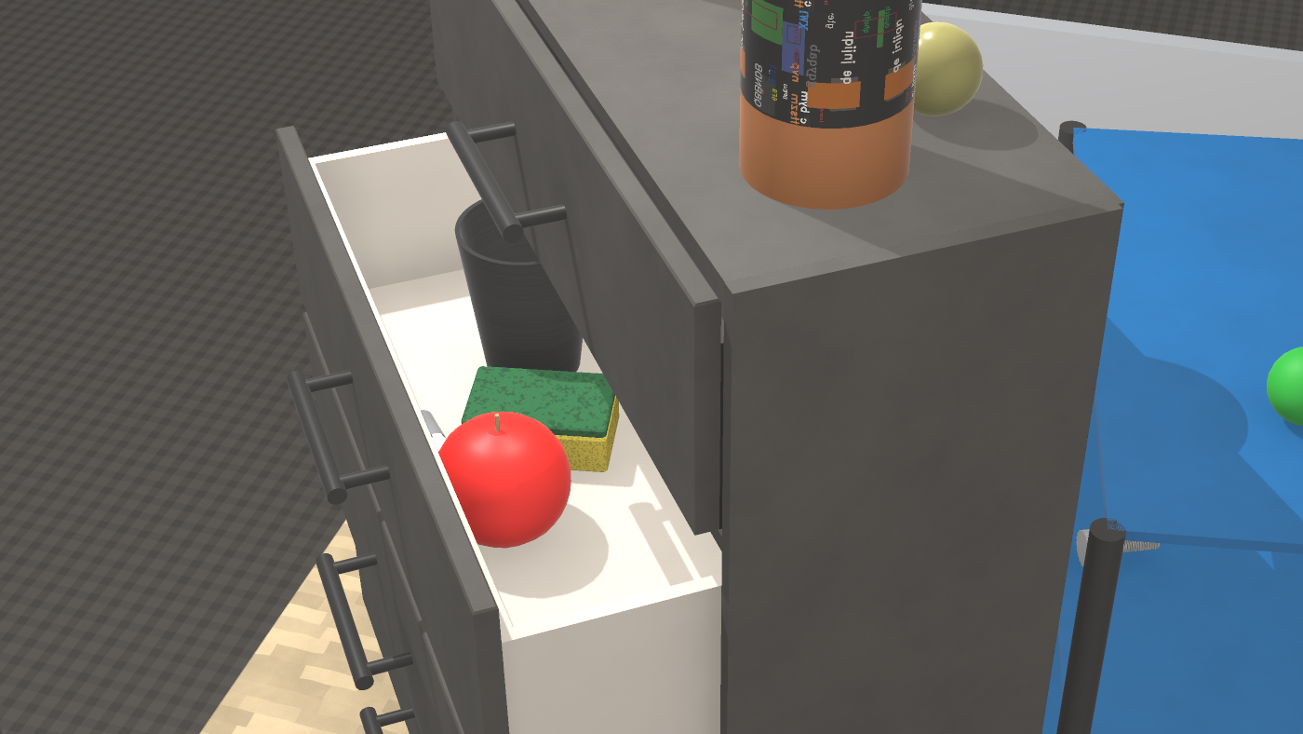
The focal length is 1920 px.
closest to lens, the ball at <946, 69> or the sponge at <556, 406>: The ball.
nearest pick (the surface at <1202, 20>, the surface at <367, 723>): The surface at <367, 723>.
camera range to the surface at <1045, 716>: 1.35 meters.
